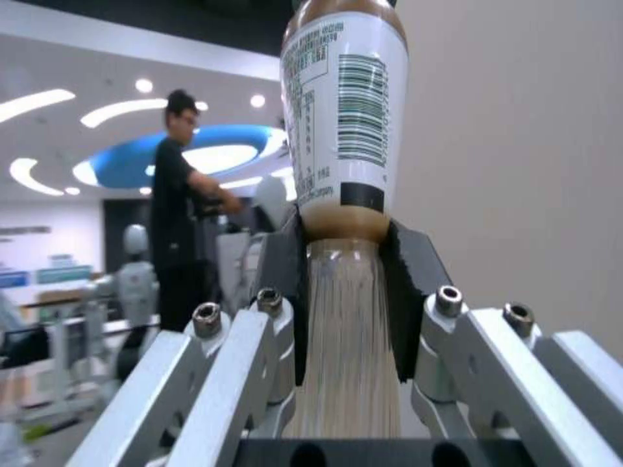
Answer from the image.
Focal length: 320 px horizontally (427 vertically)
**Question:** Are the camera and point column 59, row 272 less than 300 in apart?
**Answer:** yes

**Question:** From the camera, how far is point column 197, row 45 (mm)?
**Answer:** It's 3760 mm away.

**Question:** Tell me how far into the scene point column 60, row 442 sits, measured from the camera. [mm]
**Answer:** Estimated at 1901 mm.

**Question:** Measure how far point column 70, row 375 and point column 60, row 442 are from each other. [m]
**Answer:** Roughly 0.61 m.

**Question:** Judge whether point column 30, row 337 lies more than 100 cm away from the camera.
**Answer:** yes

